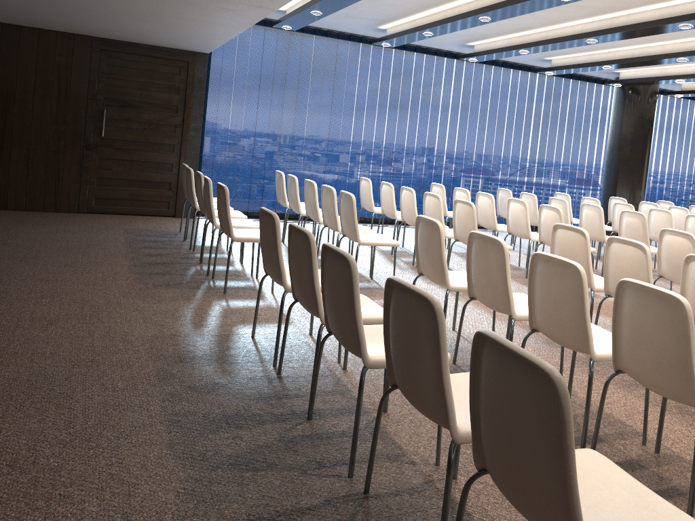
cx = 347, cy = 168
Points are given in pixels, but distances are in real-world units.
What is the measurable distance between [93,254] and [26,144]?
2949 millimetres

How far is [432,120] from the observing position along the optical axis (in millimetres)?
10522

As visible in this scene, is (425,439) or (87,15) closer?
(425,439)

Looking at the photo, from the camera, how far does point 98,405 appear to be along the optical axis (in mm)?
2808

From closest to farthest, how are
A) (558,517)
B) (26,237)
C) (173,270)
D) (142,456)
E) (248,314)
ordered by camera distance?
1. (558,517)
2. (142,456)
3. (248,314)
4. (173,270)
5. (26,237)

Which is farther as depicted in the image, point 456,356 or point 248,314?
point 248,314

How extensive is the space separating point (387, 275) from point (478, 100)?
5.54m

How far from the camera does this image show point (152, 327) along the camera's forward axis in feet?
12.9

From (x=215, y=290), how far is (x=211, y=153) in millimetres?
4416

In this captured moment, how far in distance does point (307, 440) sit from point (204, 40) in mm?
5842

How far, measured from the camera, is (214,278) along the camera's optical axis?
214 inches

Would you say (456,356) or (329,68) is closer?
(456,356)

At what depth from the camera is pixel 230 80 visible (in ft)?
30.0

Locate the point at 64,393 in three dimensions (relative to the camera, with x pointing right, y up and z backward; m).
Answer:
(-1.38, -1.09, -2.90)

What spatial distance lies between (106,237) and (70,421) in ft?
14.6

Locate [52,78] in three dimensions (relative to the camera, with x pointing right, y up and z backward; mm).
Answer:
(-3971, 1217, -8010)

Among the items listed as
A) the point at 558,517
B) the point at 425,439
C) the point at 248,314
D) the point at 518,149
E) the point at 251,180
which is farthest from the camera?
the point at 518,149

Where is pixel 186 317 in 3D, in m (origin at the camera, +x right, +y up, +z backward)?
(-1.15, -1.06, -4.24)

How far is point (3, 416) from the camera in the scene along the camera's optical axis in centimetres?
262

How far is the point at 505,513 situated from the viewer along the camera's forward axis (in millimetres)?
2273

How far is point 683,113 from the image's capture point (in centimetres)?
1285

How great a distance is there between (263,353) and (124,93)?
5820 mm

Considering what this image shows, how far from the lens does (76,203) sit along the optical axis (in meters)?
8.24
